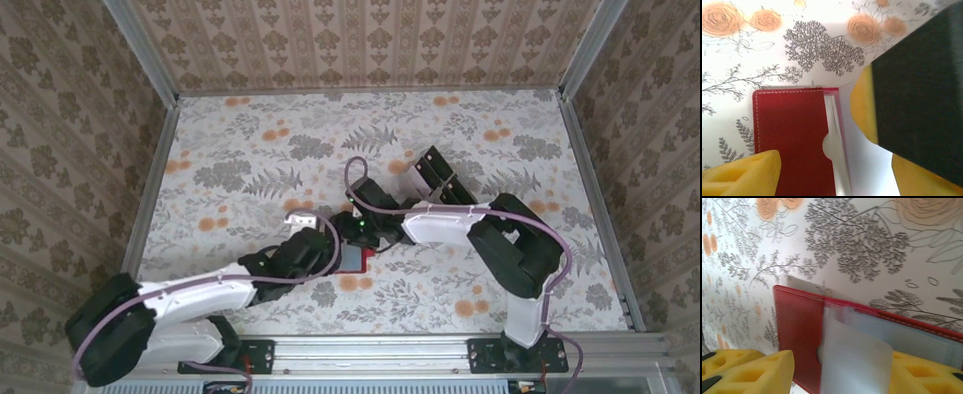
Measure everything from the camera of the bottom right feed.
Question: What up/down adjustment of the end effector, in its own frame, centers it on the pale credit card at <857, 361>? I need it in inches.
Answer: down 0.6

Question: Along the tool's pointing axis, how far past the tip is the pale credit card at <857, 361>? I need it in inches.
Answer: 0.4

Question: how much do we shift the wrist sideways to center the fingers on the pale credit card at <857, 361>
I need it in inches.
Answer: right 0.6

